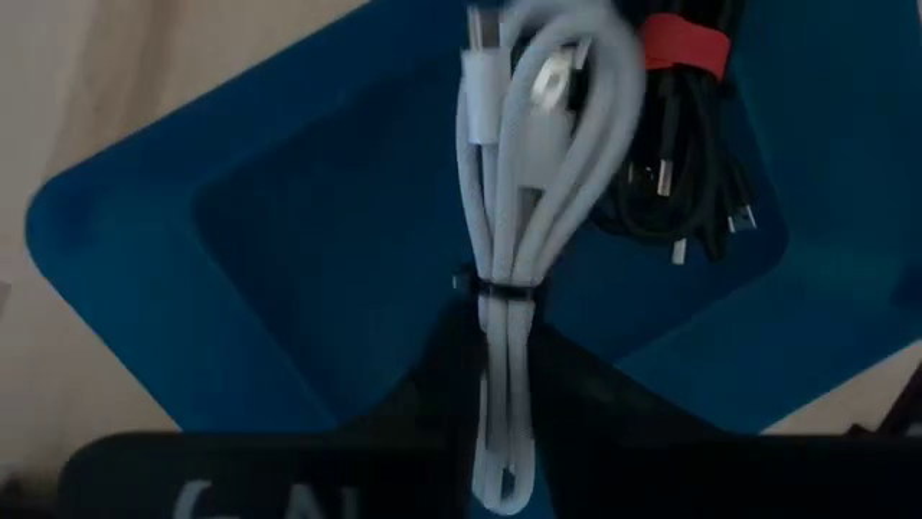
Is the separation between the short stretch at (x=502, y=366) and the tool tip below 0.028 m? Yep
